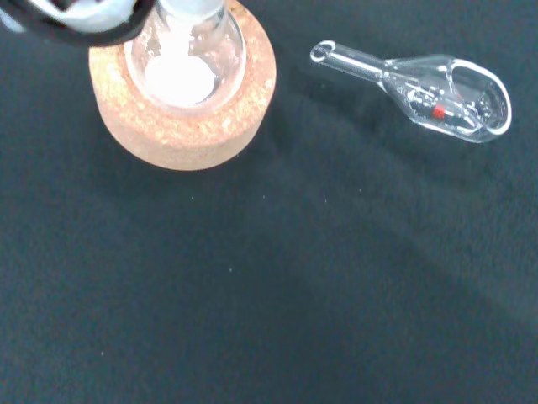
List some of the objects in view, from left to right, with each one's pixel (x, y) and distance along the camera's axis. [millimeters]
- round glass flask: [188, 57]; 207 mm
- glass weighing funnel: [449, 95]; 257 mm

